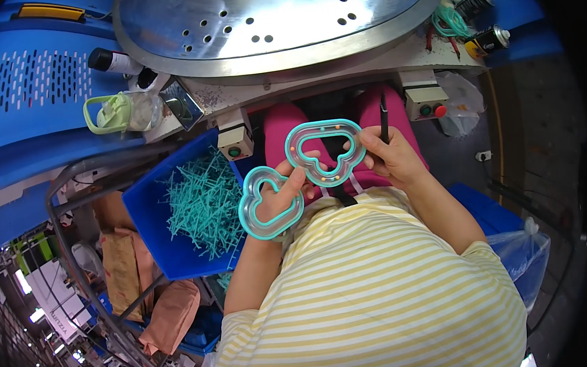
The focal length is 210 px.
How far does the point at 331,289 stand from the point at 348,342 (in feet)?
0.215

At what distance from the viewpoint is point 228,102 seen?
0.502 metres

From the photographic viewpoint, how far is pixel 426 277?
17.4 centimetres

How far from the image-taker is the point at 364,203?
340mm

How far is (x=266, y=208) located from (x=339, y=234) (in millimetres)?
113

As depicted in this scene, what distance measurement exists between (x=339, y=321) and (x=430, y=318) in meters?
0.097

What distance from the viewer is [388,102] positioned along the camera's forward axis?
46.6 cm

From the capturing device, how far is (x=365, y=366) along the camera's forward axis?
13.4 centimetres

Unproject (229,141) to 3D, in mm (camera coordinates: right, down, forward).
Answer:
(-173, -118, 555)

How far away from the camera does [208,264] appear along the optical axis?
3.329 ft

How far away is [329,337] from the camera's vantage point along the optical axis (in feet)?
0.560

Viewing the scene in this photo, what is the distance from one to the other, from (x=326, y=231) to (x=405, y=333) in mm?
207

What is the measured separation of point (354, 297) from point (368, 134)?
0.655 ft

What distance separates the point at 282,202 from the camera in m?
0.300

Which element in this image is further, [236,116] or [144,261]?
[144,261]

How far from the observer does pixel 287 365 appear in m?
0.155

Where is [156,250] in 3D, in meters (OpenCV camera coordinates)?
(-0.762, 0.379, 0.966)

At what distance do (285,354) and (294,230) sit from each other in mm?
254

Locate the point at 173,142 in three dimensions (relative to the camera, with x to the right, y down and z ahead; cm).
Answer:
(-102.9, -37.1, 161.4)
